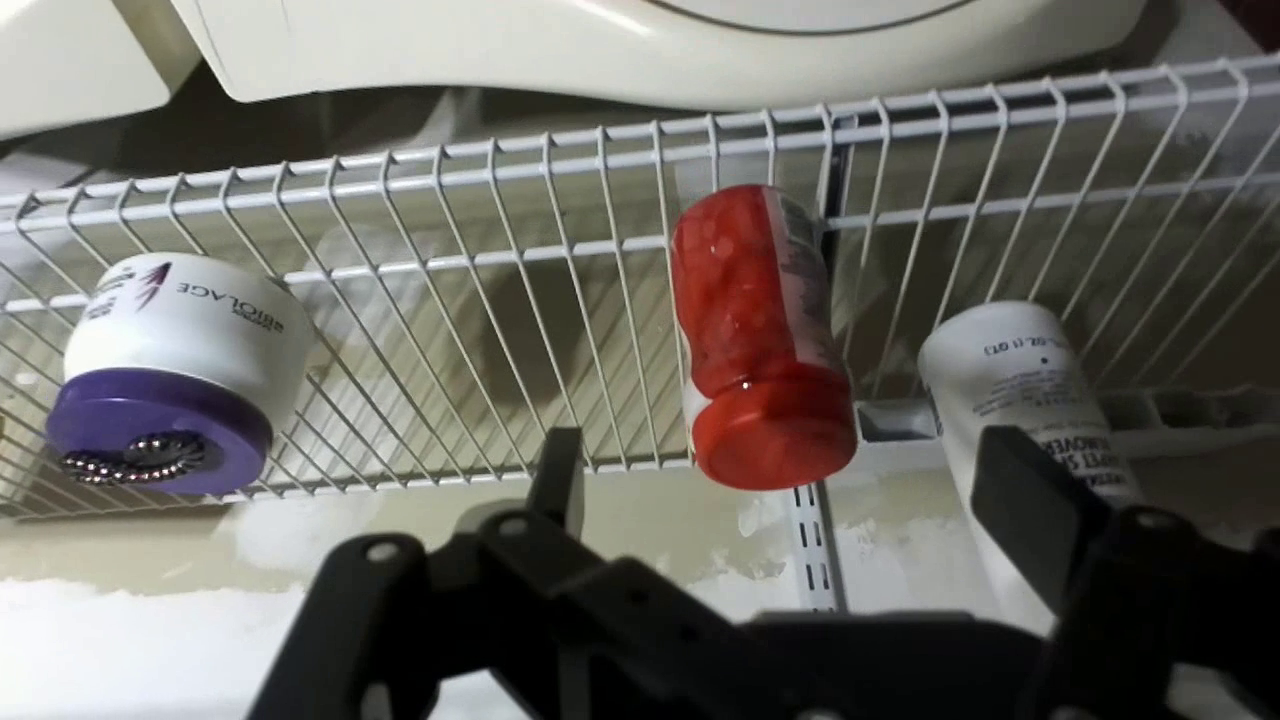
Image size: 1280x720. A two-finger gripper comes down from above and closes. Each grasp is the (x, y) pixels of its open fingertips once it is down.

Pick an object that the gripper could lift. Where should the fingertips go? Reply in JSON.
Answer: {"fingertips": [[657, 413], [876, 377]]}

